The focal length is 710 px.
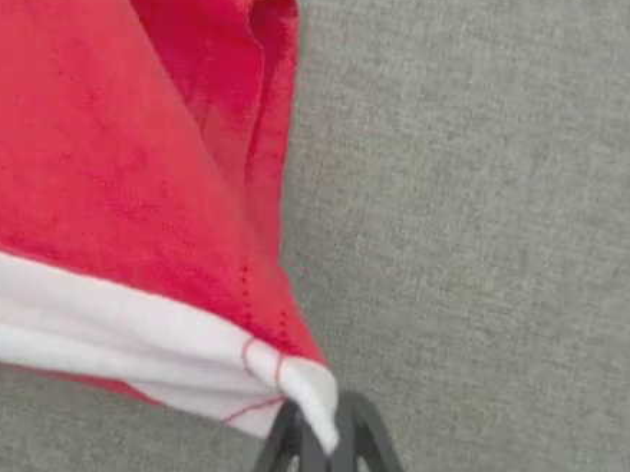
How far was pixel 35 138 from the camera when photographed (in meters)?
0.185

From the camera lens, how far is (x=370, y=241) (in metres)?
0.185

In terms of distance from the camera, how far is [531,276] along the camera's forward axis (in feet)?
0.591

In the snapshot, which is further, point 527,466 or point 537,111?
point 537,111

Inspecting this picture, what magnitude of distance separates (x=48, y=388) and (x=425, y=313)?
3.91 inches

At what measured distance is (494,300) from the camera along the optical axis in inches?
7.04

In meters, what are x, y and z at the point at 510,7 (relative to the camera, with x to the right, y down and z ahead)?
(0.054, -0.062, 0.207)

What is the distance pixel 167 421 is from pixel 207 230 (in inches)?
2.04

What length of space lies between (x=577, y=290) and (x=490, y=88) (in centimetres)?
5.9

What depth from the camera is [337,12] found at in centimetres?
20.7

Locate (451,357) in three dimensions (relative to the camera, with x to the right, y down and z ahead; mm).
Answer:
(35, 30, 176)

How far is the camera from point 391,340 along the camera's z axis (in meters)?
0.178

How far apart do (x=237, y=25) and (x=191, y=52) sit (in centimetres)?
1.4

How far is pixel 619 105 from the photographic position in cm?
19.5

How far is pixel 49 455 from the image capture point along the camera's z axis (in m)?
0.176

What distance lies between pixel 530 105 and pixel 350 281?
0.222ft

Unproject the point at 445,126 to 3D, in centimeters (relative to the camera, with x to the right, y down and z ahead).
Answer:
(3.5, -2.8, 19.4)

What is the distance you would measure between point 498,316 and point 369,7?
92mm

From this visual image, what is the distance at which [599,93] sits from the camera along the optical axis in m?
0.197
